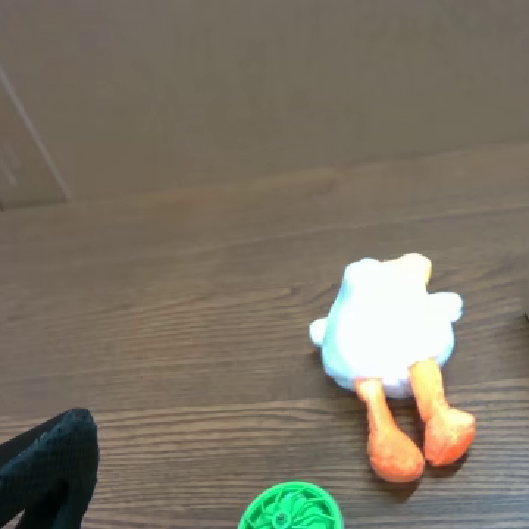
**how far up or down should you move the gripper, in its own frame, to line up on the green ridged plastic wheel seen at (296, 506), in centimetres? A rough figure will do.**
13 down

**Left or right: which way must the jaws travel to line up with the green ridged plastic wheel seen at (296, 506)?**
left

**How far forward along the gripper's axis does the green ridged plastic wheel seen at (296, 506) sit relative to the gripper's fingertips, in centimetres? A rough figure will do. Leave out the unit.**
8

